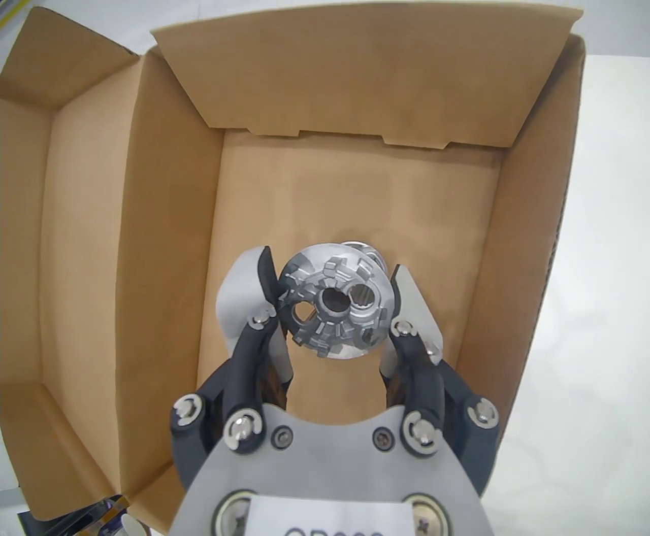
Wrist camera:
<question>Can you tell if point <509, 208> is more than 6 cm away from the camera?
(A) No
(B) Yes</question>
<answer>B</answer>
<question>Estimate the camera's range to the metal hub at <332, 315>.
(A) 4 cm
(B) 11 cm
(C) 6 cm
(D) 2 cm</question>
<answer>B</answer>
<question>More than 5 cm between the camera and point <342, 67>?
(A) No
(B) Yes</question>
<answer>B</answer>
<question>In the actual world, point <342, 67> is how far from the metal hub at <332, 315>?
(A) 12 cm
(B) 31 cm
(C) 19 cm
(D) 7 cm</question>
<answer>A</answer>
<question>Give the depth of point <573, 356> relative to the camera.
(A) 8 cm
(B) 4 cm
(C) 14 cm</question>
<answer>C</answer>
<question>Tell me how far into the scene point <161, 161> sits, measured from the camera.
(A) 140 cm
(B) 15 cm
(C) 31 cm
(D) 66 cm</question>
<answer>B</answer>
